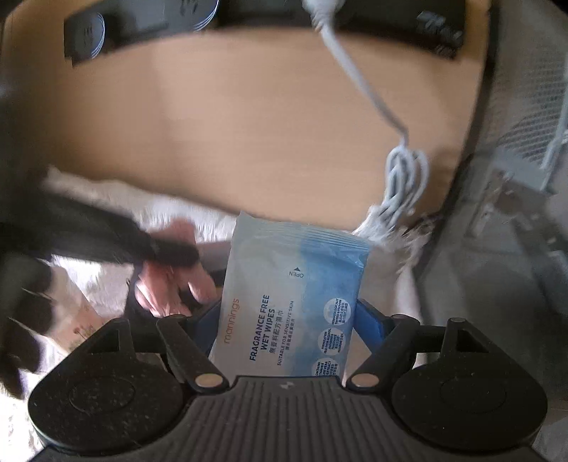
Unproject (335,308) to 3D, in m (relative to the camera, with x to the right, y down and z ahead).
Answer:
(0.021, 0.030, 0.113)

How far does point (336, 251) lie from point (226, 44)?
24.8cm

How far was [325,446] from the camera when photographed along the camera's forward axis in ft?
0.124

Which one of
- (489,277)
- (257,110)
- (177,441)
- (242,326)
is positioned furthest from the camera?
(257,110)

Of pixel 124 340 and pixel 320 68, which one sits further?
pixel 320 68

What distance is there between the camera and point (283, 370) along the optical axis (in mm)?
105

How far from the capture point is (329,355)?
109 millimetres

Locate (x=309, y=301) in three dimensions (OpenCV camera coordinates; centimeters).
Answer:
(1.0, 2.7, 11.3)

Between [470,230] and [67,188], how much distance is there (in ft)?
1.725

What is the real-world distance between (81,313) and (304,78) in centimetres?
34.1

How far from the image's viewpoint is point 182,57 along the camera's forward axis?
23.0 centimetres

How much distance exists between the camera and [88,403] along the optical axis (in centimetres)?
3.8

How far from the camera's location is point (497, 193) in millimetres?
183

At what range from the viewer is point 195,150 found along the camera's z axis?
1.001 ft

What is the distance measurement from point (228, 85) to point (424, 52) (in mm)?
211

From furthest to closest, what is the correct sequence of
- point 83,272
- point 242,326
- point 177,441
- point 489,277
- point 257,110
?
point 83,272 > point 257,110 > point 489,277 > point 242,326 > point 177,441

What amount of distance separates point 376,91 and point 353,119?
4.1 cm

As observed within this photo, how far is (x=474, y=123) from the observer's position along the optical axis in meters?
0.162

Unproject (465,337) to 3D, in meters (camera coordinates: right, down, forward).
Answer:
(0.062, 0.033, 0.072)

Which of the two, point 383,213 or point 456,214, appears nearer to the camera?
point 456,214

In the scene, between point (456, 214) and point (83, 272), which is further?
point (83, 272)

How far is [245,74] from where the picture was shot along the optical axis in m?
0.240

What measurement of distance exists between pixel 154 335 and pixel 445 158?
31.4 centimetres
